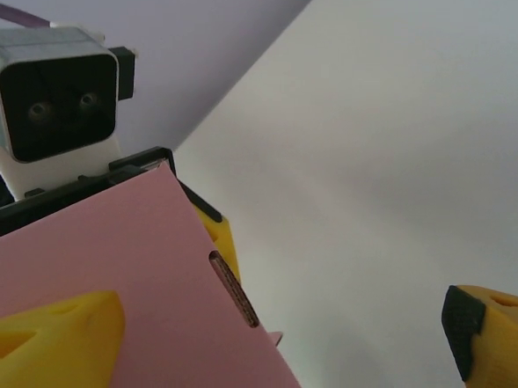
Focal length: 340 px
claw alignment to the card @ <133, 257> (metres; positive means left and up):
0.044, 0.009
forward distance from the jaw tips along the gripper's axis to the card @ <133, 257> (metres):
0.010
